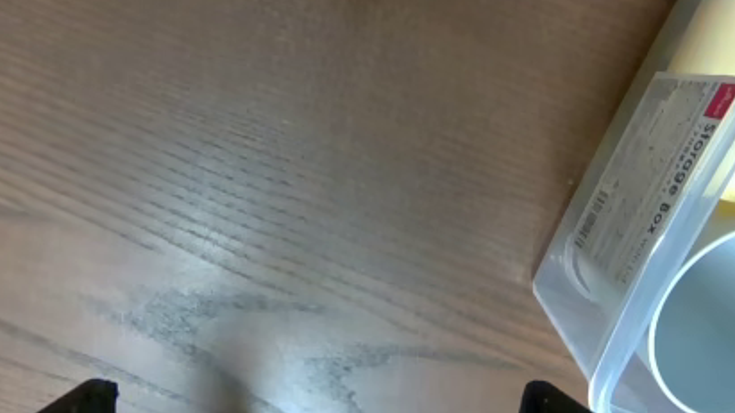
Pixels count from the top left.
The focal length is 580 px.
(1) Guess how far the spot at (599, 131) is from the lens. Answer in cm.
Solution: 28
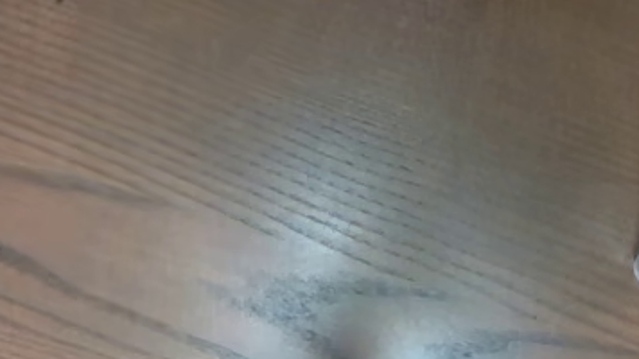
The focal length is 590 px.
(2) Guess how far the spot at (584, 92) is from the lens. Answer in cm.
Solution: 25
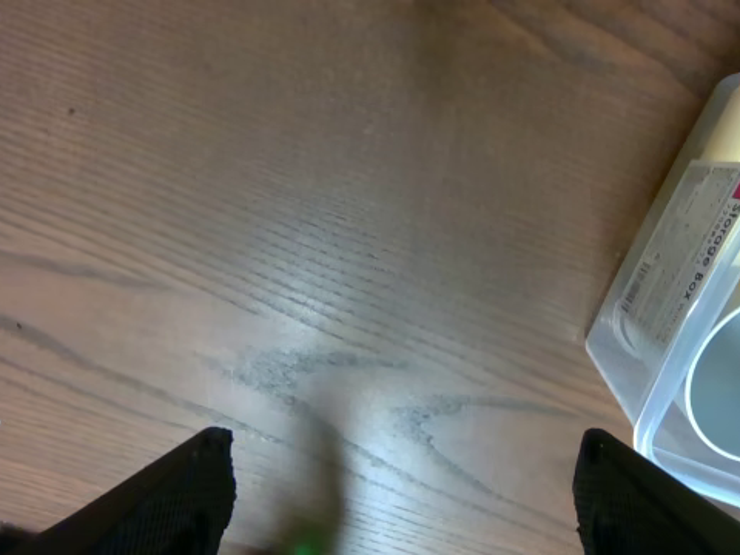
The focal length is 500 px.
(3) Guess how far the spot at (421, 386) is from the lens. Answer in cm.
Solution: 30
